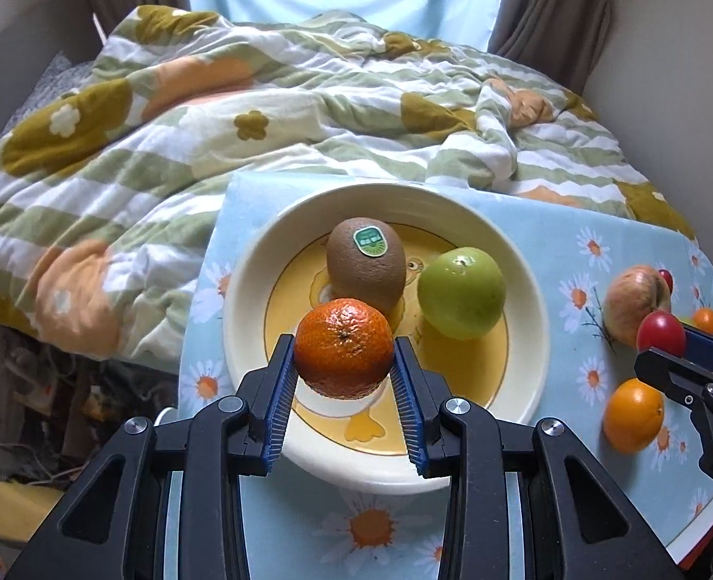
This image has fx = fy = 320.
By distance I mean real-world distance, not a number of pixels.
The spot at (98, 236) and the spot at (383, 445) sit about 553 mm from each other.
Comparing how far the spot at (570, 141) and the spot at (538, 49) are from the camera, the farther is the spot at (538, 49).
The distance from the camera to the spot at (502, 109) comes out to 600 mm.
From the lens, the spot at (474, 73) is about 736 mm away.
From where the picture was taken, the spot at (383, 445) is about 171 mm away.
The spot at (224, 101) lies at roughly 518 mm from the camera.
